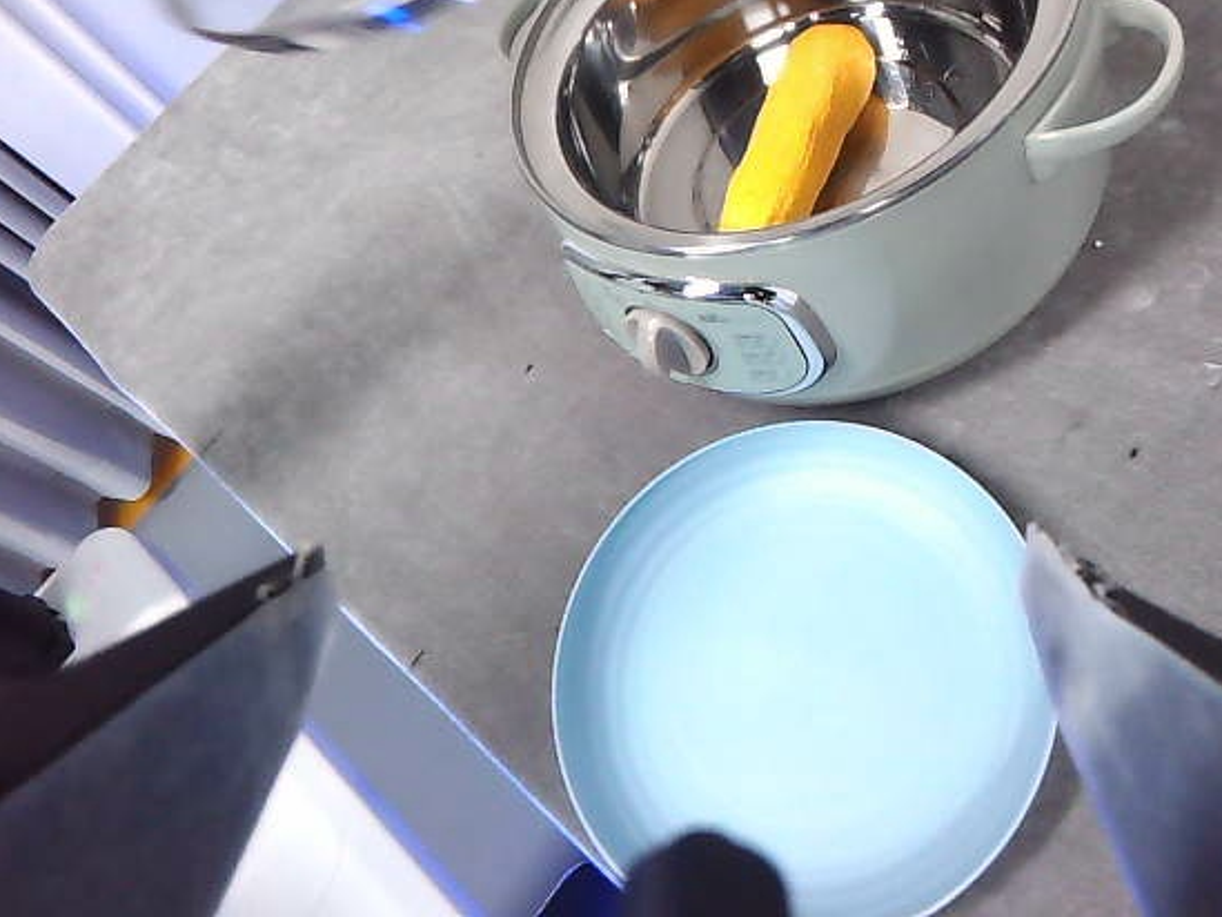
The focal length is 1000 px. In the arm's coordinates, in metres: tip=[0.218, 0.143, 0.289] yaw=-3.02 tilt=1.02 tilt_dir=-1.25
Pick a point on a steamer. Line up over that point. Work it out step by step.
Steamer: pixel (849, 274)
Spot straight below the gripper: (924, 888)
Error right in the picture ≈ 0.010 m (as if seen from straight overhead; perspective puts the point's pixel left of the landing spot)
Error up in the picture ≈ 0.182 m
Picture right, in the arm's axes = (cos(yaw), sin(yaw)) = (cos(-3.02), sin(-3.02)) = (-0.993, -0.121)
Picture up, in the arm's axes = (-sin(yaw), cos(yaw)) = (0.121, -0.993)
Move = error right × picture right + error up × picture up = 0.010 × (-0.993, -0.121) + 0.182 × (0.121, -0.993) = (0.012, -0.182) m
Target = tip + move = (0.218, 0.143) + (0.012, -0.182) = (0.230, -0.039) m
Distance to move = √(0.012² + (-0.182)²) = 0.182 m
Already lined up (within 0.02 m)? 0.182 ≥ 0.02, so no
